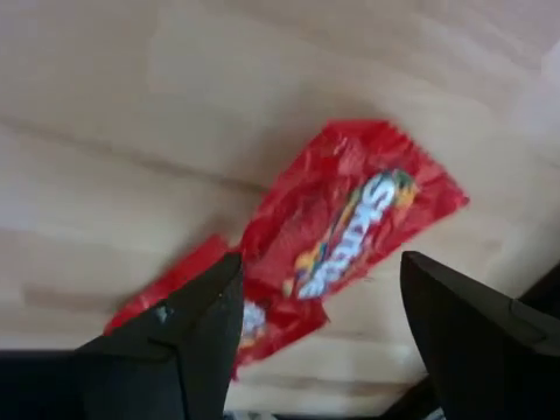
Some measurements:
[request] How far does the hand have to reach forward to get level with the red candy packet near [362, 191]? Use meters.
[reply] 0.013
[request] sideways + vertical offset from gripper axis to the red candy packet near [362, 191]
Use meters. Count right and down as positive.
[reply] [0.009, -0.021]
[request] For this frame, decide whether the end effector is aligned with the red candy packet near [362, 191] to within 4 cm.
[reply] Yes
